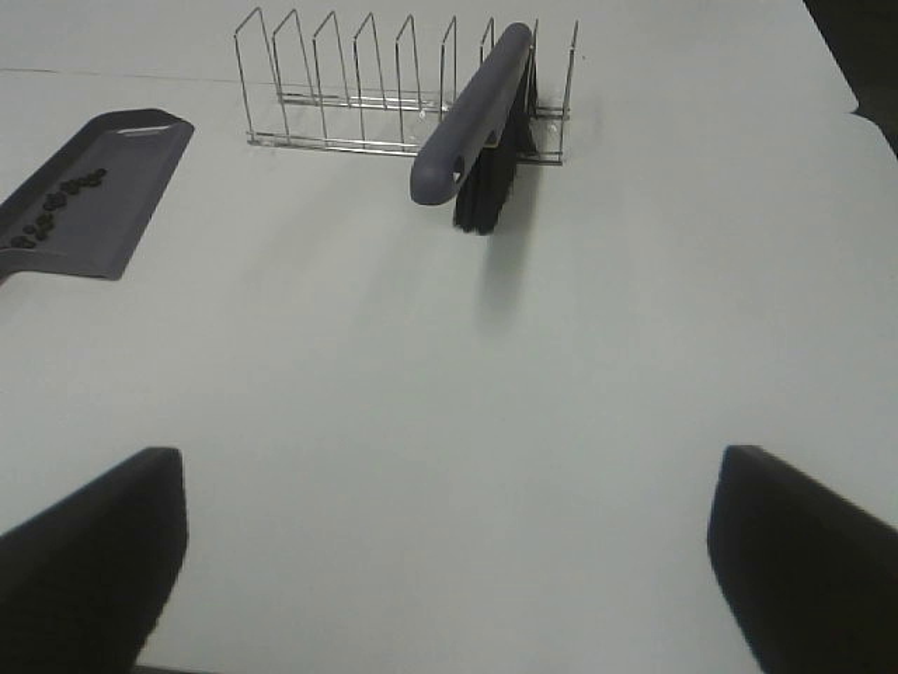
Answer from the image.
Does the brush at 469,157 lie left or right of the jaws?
Right
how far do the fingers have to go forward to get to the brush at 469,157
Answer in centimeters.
34 cm
